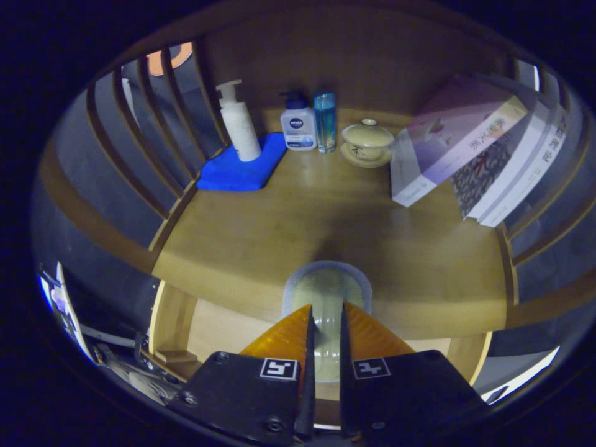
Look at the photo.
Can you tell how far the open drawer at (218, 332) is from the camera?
Roughly 0.294 m

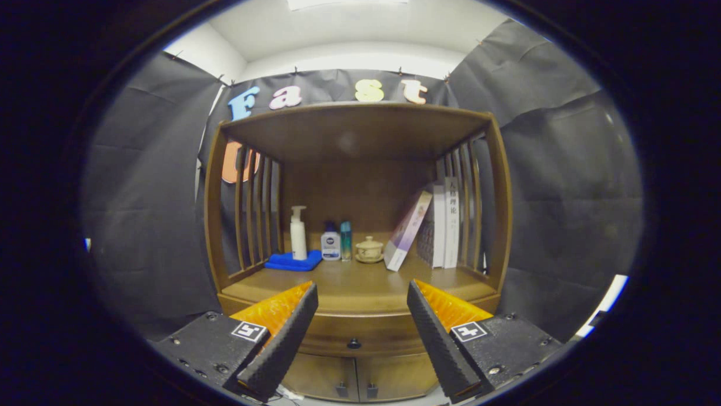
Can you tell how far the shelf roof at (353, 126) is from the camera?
Roughly 0.364 m

